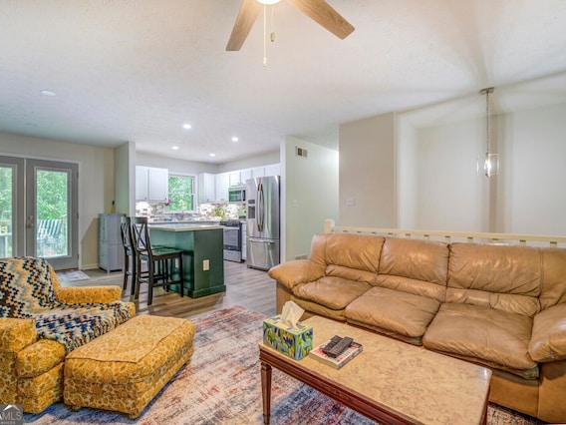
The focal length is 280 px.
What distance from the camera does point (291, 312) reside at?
5.29 ft

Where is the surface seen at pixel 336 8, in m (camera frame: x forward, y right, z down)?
(1.93, 0.37, -1.41)

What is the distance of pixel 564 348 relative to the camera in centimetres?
144

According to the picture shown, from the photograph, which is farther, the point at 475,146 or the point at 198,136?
the point at 198,136

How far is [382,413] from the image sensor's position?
1138 millimetres

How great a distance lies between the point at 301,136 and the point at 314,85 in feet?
7.07

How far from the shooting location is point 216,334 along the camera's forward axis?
2642 mm

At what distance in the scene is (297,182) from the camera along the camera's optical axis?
5.38 m

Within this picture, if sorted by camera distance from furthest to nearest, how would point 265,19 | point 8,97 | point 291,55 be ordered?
point 8,97 → point 291,55 → point 265,19

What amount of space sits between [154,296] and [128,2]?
10.9 ft

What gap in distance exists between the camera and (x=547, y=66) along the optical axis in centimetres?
272

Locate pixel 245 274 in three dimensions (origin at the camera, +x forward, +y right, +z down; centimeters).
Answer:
(519, -70, 116)

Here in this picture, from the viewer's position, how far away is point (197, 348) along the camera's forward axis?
2.37 m

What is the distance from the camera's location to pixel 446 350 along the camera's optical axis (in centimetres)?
173

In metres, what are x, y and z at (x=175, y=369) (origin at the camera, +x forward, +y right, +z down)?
(1.91, -0.74, 1.08)

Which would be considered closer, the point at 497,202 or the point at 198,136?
the point at 497,202

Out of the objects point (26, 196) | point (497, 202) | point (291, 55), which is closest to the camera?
point (291, 55)

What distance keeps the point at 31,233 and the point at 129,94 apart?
12.6 feet

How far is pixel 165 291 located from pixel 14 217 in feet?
11.0

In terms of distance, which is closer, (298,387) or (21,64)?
(298,387)

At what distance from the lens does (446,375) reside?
4.35ft

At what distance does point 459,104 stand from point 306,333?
372cm

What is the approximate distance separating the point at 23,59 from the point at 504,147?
5.80m
